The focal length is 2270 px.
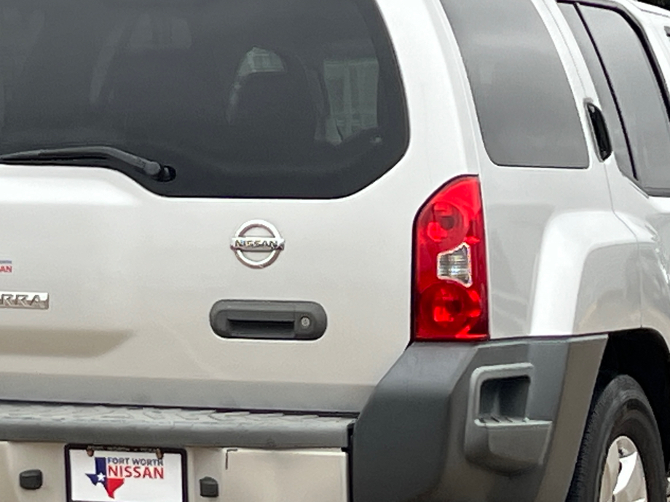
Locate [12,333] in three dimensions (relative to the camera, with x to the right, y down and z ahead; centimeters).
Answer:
(-79, 20, 559)

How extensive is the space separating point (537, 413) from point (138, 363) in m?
0.97

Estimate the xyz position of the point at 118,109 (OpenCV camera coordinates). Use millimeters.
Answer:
(-534, -349, 5600)

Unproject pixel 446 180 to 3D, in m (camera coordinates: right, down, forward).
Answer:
(0.26, -0.16, 5.31)

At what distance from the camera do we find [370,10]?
18.0ft

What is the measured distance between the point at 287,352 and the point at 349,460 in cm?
31

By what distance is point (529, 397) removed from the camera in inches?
212

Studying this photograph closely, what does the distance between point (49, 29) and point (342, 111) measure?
0.83 metres

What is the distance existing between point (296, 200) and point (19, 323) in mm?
780

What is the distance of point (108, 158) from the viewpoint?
5539 millimetres

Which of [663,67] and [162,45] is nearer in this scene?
[162,45]

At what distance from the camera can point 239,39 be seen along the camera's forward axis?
558cm

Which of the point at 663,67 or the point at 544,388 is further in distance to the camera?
the point at 663,67

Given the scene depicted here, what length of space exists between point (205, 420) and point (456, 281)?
2.24ft

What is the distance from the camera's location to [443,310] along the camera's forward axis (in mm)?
5285

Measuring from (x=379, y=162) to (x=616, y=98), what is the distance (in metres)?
1.24

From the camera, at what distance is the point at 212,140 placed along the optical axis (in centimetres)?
549

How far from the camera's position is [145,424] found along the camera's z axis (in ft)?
17.6

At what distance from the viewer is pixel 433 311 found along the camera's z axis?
5285mm

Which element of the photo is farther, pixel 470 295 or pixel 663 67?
pixel 663 67

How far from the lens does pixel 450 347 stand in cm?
528
